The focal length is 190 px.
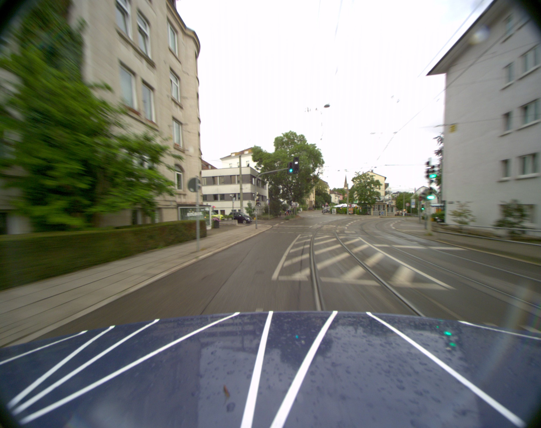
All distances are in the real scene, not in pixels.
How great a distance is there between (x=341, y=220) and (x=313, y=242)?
20537 mm

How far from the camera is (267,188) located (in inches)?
1904

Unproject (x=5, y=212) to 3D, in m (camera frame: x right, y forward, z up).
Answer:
(-8.74, 6.23, 0.11)

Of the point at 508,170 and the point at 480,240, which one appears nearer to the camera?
the point at 480,240

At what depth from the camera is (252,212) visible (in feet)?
108

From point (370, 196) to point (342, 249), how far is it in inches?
2772

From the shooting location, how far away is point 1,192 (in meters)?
5.37

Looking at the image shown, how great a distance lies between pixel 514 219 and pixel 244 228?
18.9 metres

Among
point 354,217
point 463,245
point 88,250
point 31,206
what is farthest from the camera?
point 354,217

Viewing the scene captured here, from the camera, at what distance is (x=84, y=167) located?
6590mm

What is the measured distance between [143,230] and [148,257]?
4.70 feet

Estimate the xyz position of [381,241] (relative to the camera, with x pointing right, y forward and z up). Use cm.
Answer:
(595, 1033, -135)

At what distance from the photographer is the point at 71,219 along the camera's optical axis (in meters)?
6.63

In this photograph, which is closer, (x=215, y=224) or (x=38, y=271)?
(x=38, y=271)

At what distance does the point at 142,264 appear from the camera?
6101mm

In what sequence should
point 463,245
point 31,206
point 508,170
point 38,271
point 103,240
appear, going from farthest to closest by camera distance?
point 508,170 > point 463,245 > point 31,206 > point 103,240 > point 38,271

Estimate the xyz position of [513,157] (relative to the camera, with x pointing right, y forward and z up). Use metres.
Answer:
(14.11, 11.06, 3.42)

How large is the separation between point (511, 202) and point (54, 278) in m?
18.9

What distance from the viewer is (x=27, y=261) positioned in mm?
4087

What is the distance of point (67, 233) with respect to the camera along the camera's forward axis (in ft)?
21.5

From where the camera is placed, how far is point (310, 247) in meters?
8.52

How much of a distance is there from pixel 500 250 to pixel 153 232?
13.8 meters

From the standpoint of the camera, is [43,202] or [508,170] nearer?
[43,202]
